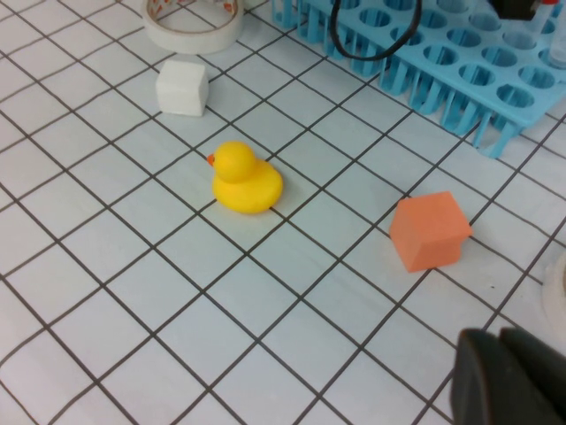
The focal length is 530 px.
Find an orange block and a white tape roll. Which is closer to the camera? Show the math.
Orange block: at (429, 229), depth ≈ 33.3 cm
White tape roll: at (215, 40), depth ≈ 47.9 cm
Compare the depths: 33.3 < 47.9
Answer: orange block
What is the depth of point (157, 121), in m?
0.428
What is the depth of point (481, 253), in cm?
37.0
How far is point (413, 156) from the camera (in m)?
0.422
